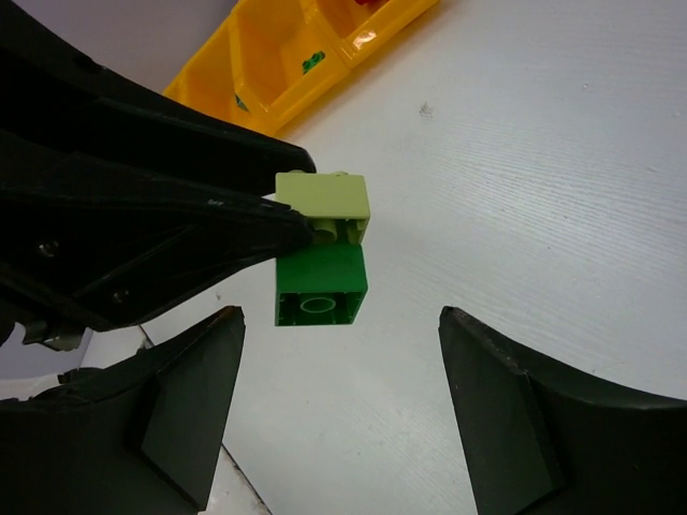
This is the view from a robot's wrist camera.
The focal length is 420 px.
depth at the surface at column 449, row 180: 14.9 in.
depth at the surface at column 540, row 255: 12.4 in.
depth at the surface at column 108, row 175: 4.6 in.
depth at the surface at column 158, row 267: 5.6 in.
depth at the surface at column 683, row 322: 10.0 in.
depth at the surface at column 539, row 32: 13.9 in.
